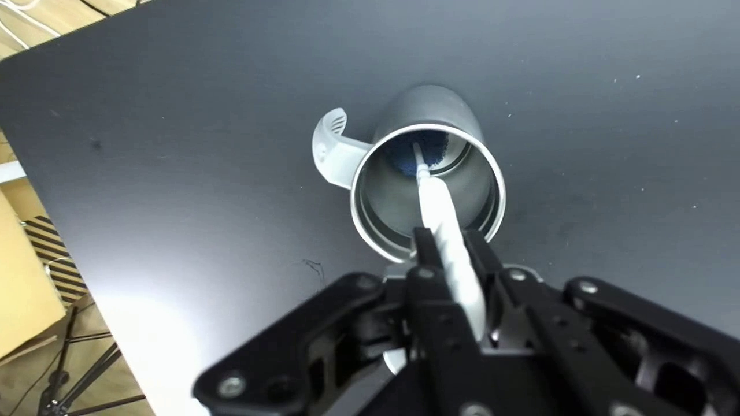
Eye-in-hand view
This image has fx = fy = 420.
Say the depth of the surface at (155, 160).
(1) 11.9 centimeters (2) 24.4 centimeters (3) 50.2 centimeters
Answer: (3)
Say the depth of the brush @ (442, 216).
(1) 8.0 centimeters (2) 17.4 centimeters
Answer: (2)
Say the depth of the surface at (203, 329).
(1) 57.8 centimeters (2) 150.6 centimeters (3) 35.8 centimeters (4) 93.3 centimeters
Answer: (1)
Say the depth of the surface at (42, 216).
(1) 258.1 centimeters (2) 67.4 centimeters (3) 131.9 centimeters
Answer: (3)
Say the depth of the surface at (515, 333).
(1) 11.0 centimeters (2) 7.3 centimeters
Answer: (1)
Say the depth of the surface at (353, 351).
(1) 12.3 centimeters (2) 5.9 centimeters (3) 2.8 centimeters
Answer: (1)
